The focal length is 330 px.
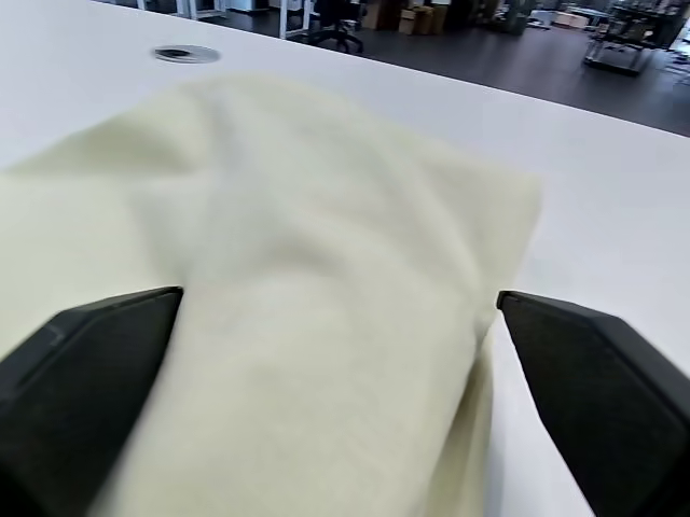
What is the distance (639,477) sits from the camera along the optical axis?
5.2cm

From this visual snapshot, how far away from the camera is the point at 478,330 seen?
0.319 ft

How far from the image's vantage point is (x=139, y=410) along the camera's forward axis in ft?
0.26

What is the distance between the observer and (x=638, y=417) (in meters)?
0.05

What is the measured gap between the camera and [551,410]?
0.07 m

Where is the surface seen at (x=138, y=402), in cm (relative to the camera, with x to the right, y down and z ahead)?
(-4.9, 3.0, 7.8)

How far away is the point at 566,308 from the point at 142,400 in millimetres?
102

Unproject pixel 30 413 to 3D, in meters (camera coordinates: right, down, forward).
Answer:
(-0.049, 0.021, 0.050)

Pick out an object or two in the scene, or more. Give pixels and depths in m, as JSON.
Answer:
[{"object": "cloth", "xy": [313, 268], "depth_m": 0.098}]

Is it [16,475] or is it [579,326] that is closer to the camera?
[16,475]

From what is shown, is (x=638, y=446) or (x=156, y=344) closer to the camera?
(x=638, y=446)

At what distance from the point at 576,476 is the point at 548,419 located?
12mm

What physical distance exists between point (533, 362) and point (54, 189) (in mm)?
169

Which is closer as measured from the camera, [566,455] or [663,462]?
[663,462]

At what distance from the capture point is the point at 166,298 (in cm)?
8.6

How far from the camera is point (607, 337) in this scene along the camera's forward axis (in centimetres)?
6.1

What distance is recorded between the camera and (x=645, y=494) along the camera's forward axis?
50mm
